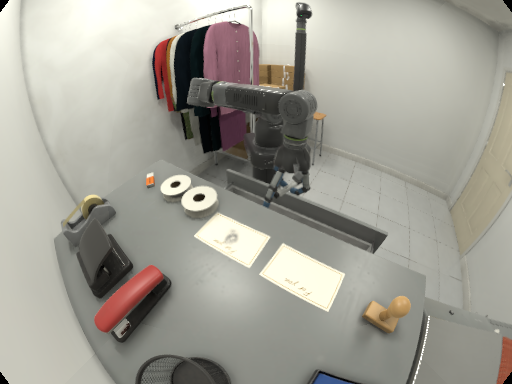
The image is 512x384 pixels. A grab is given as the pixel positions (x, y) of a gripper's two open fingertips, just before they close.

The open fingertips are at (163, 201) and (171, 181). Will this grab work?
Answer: Yes

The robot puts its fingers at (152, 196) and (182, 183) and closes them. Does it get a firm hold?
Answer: No

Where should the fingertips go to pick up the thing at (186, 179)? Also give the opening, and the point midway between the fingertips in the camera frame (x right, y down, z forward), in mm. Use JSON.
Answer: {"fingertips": [[161, 195], [194, 184]], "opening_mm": 90, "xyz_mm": [-196, -5, 443]}

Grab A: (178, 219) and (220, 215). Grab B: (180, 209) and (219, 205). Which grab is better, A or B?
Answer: B

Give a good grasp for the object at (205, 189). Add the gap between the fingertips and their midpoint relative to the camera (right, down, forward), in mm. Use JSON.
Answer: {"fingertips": [[181, 209], [219, 198]], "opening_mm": 90, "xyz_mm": [-124, 26, 406]}

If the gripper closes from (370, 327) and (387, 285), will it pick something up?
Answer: No

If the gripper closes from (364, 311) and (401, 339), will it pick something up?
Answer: No

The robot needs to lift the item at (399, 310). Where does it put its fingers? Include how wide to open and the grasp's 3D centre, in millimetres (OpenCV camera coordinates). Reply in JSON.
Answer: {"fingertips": [[379, 330], [403, 292]], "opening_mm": 75, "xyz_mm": [190, 165, 176]}

